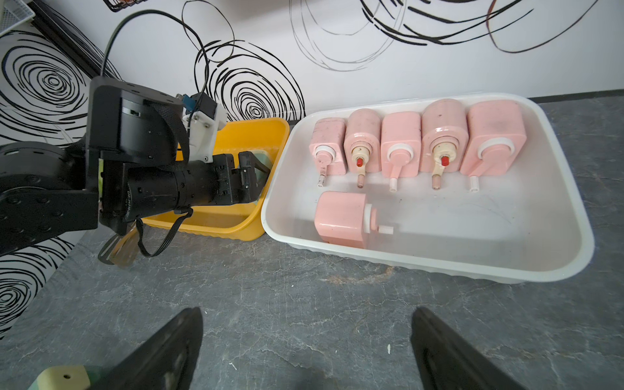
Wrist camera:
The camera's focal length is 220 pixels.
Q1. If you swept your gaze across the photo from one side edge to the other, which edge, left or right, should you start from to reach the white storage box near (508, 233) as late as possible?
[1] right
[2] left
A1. 2

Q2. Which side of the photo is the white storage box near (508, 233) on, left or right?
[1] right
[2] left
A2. 1

